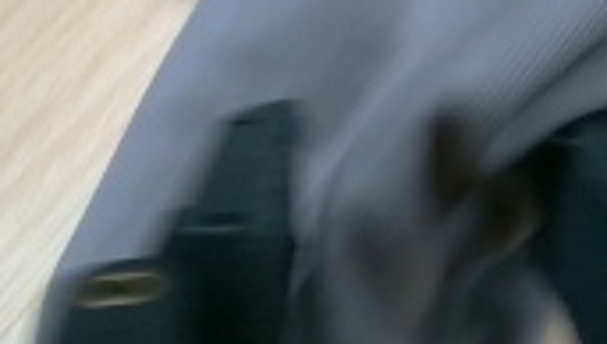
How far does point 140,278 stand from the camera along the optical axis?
7.6 cm

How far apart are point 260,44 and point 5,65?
0.06 meters

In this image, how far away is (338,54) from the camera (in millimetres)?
121

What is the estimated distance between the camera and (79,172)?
0.479 ft

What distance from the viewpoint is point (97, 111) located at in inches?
5.95

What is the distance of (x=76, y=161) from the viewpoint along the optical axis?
14.7 cm

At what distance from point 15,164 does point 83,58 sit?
25 millimetres

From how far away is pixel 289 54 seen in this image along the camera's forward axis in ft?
0.40

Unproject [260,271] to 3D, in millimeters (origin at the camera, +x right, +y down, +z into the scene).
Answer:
(-4, 10, 78)

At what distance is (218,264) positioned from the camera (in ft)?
0.26

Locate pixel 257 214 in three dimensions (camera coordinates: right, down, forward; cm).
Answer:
(-0.5, 0.5, 8.2)

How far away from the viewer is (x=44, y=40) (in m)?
0.16

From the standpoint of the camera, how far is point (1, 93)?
0.16 meters

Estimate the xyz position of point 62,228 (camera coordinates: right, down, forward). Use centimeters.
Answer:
(-4.3, 1.0, 14.2)
